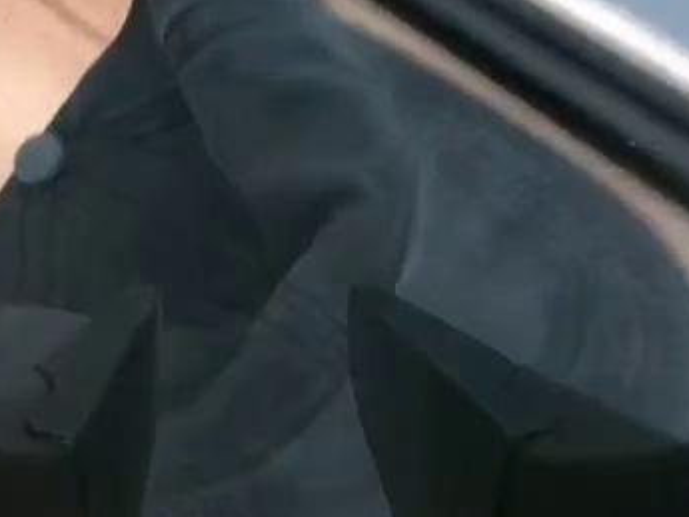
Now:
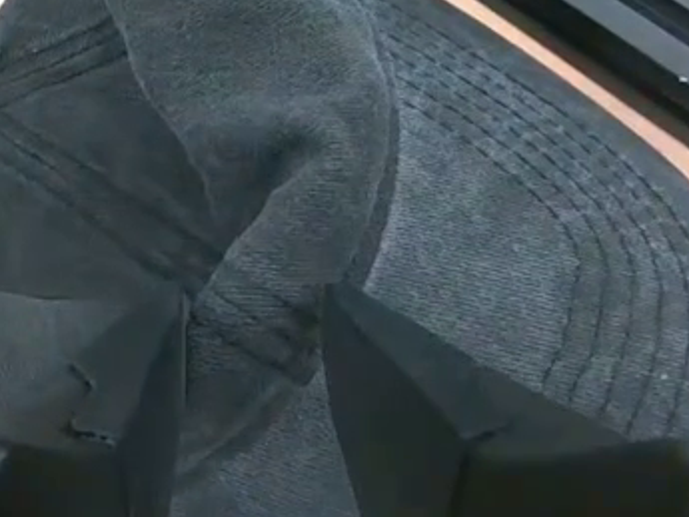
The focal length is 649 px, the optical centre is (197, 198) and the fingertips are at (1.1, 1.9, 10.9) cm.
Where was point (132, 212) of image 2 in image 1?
[199, 253]
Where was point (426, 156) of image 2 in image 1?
[439, 202]
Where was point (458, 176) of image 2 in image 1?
[465, 217]
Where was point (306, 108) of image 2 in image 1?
[346, 168]
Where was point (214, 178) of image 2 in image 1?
[269, 222]
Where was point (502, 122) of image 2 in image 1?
[500, 175]
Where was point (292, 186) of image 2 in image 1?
[334, 228]
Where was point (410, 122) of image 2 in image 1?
[426, 174]
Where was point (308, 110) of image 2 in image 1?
[347, 169]
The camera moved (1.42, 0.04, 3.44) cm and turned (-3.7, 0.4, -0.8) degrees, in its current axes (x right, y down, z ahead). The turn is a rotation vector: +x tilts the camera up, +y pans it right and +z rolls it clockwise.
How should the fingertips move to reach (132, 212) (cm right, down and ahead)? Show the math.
Same point in image 1: (199, 253)
Lens distortion: small
With the camera's turn undone = (199, 253) rotated by (3.7, -0.4, 0.8) degrees = (194, 211)
Parallax in x = 194 - 132 = 62 px
Pixels from centre = 194 - 197 = -3 px
Depth = (focal length * move right - pixels from centre * move ahead) / parallax = (649 * 1.42 - (-3) * 3.44) / 62 = (921.58 - (-10.32)) / 62 = 931.9 / 62 = 15.0 cm
Right of the camera = (x - centre x) * depth / focal length = (132 - 197) * 15.0 / 649 = -1.5 cm
Down from the camera = (y - centre y) * depth / focal length = (212 - 198) * 15.0 / 649 = 0.3 cm
Offset = (right, down, depth) - fingertips = (-1.5, 0.3, 15.0) - (1.1, 1.9, 10.9) = (-2.6, -1.6, 4.1) cm
Between the fingers? no
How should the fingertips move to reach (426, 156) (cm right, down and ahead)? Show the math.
Same point in image 1: (439, 202)
Lens distortion: small
With the camera's turn undone = (439, 202) rotated by (3.7, -0.4, 0.8) degrees = (434, 163)
Parallax in x = 434 - 426 = 8 px, too small to triangulate
Depth by eye ≈ 12.9 cm
Right of the camera = (x - centre x) * depth / focal length = (426 - 197) * 12.9 / 649 = 4.6 cm
Down from the camera = (y - centre y) * depth / focal length = (156 - 198) * 12.9 / 649 = -0.8 cm
Offset = (right, down, depth) - fingertips = (4.6, -0.8, 12.9) - (1.1, 1.9, 10.9) = (3.5, -2.7, 2.0) cm
Between the fingers? no
